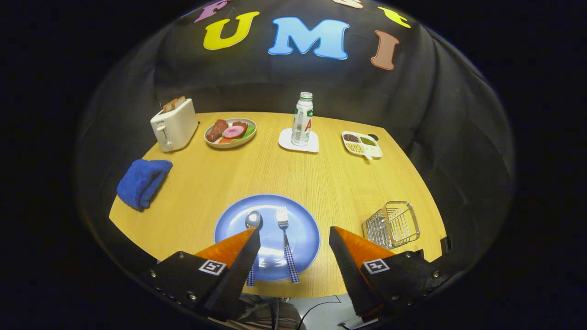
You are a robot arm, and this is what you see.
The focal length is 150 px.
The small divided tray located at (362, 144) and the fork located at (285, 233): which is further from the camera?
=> small divided tray
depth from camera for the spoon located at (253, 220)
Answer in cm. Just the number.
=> 28.0
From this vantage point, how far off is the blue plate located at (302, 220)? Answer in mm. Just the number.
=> 300
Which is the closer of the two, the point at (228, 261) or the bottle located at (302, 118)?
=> point at (228, 261)
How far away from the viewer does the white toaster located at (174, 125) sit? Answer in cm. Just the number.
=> 37.0
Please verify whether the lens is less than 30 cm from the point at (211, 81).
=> no
